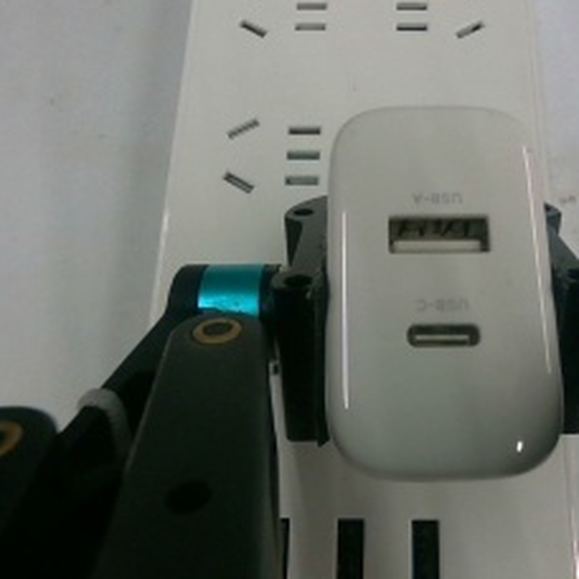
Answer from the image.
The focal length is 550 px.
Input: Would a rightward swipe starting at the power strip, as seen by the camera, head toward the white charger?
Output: yes
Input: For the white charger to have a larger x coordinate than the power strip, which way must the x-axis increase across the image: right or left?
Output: right
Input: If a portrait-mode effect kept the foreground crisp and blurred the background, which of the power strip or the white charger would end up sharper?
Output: the white charger
